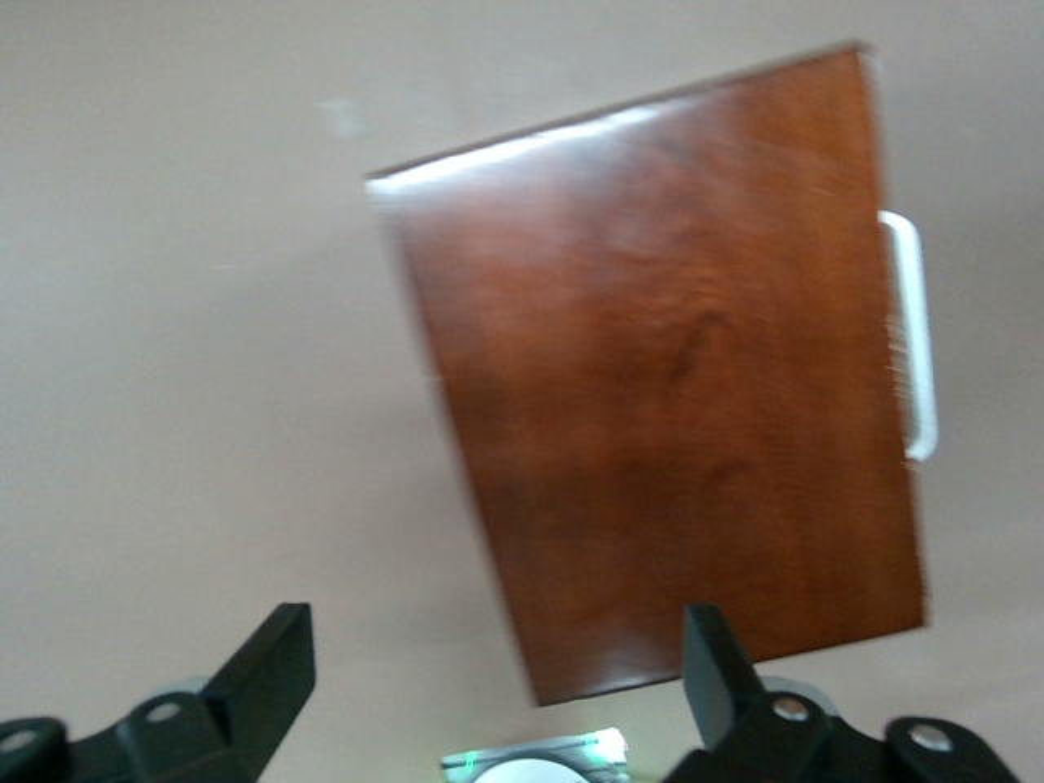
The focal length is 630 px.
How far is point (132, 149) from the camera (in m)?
0.518
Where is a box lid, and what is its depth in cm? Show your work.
Location: (667, 376)
Endpoints: (613, 107), (762, 661)
Span in the image = sqrt((762 - 613)^2 + (661 - 107)^2) = 574 px
Physical span ≈ 34.3 cm
Depth = focal length * physical span / span in the image = 630 * 34.3 / 574 = 37.6 cm
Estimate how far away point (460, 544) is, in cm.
61.0
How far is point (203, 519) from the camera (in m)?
0.608
